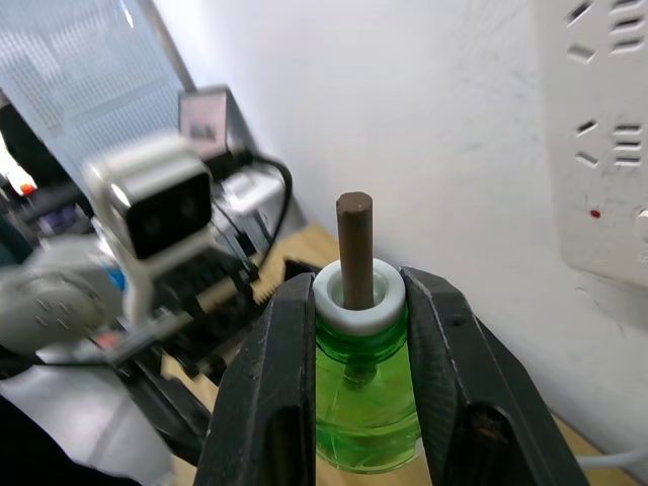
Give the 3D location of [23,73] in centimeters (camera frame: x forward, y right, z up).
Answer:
(104.8, -80.5, 45.4)

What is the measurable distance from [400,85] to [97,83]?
111.5 centimetres

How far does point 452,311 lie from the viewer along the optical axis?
7.8cm

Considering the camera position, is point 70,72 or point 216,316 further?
point 70,72

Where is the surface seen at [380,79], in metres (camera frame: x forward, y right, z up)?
(0.336, 0.046, 0.138)

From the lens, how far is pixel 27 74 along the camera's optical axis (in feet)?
3.45

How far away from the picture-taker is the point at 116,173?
0.509ft

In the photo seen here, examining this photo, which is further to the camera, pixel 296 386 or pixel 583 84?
pixel 583 84

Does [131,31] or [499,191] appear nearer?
[499,191]

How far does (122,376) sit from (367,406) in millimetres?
132

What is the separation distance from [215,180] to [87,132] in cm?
119.5

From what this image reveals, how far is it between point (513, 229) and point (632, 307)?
0.09m

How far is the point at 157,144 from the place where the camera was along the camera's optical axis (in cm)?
16.8

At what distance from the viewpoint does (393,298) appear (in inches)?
3.64

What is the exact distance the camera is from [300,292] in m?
0.09

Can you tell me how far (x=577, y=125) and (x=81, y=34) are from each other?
1.29 meters

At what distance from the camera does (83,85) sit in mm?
1103

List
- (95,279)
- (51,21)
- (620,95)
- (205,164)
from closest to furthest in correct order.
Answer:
1. (620,95)
2. (205,164)
3. (95,279)
4. (51,21)

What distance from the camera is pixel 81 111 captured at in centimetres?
112.8

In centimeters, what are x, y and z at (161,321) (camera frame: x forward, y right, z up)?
(18.1, -7.5, -3.6)

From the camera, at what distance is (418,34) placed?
0.27m

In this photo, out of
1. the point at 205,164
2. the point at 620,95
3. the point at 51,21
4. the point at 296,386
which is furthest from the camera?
the point at 51,21

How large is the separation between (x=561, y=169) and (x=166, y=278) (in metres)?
0.18
